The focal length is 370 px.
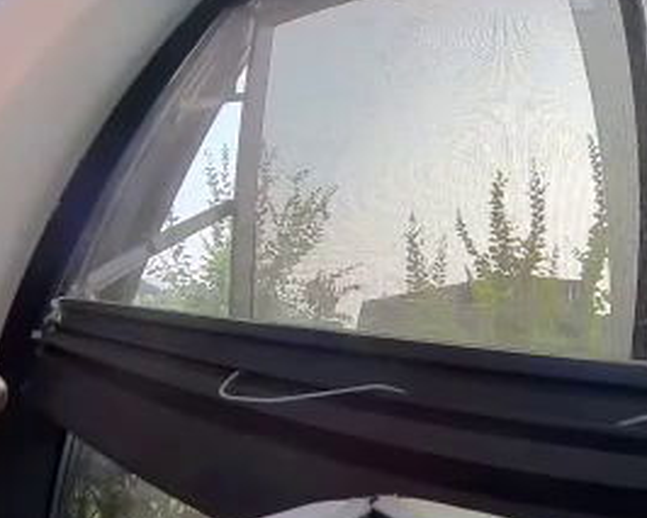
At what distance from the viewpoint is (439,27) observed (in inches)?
22.58

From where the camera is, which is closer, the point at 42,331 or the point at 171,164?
the point at 42,331

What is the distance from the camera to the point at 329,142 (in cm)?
66.3

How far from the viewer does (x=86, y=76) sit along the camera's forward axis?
1.566 ft

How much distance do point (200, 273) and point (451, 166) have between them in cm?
46.4

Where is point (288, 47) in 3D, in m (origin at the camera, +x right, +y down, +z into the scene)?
(-0.079, -0.441, 0.741)

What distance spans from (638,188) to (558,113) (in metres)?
0.161

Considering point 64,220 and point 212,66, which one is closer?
point 64,220

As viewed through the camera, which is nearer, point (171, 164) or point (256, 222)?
point (171, 164)

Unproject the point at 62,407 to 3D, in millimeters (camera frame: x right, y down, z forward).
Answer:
(-296, 153, 352)

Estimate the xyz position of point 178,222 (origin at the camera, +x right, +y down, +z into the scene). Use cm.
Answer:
(-24.4, -6.5, 62.0)

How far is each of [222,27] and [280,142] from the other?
0.789 ft

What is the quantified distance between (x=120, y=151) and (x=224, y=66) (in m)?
0.297

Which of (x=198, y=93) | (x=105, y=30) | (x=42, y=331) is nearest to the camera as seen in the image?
(x=42, y=331)

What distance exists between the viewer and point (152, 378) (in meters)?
0.290

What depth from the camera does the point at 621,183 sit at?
40.4 centimetres

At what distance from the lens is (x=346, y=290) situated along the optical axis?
2.035 feet

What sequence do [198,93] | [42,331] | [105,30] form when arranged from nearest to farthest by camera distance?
[42,331]
[105,30]
[198,93]

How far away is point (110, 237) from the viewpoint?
49.4cm

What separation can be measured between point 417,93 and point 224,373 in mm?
531

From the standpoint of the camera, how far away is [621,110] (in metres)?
0.415

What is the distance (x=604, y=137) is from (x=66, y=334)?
736 mm

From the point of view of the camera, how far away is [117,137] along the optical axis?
0.509 m
